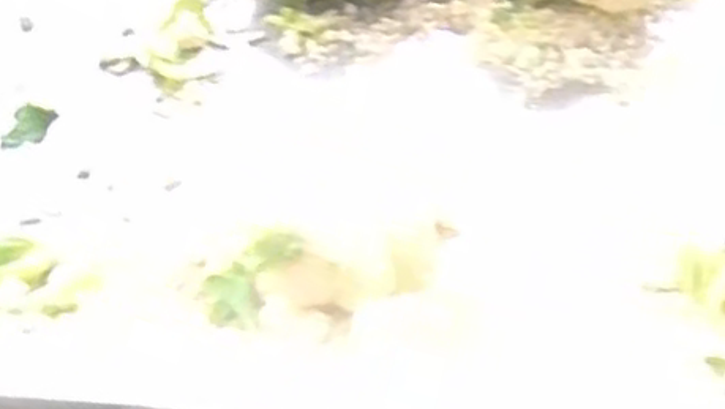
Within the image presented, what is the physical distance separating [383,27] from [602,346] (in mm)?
364

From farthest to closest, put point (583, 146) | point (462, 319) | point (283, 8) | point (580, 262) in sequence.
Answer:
point (283, 8) > point (583, 146) > point (580, 262) > point (462, 319)

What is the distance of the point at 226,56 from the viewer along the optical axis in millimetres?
843

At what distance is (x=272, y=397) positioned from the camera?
0.57 meters

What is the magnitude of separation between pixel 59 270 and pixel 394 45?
359mm

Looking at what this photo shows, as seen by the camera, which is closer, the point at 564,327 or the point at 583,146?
the point at 564,327

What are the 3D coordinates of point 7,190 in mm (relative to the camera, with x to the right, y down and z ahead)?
(-258, -10, 727)

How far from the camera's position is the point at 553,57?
85.5 cm

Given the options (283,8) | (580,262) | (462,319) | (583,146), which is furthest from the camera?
(283,8)

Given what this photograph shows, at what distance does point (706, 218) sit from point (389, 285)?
25.7 centimetres

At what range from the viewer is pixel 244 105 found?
80.8 cm

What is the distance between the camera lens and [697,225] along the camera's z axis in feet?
2.38

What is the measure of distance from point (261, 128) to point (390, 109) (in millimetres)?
106

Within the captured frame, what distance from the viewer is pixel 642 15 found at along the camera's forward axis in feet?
2.96

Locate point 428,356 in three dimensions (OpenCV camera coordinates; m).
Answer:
(0.039, 0.090, 0.602)

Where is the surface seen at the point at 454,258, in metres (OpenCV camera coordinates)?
(0.059, 0.035, 0.655)

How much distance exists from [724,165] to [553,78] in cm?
15.3

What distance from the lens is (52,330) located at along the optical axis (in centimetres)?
60.3

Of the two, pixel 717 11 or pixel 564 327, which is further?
pixel 717 11

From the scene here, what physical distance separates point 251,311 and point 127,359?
0.272 feet

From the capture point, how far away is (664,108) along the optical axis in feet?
2.70

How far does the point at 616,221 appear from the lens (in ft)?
2.40

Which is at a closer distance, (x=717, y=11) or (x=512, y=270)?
(x=512, y=270)
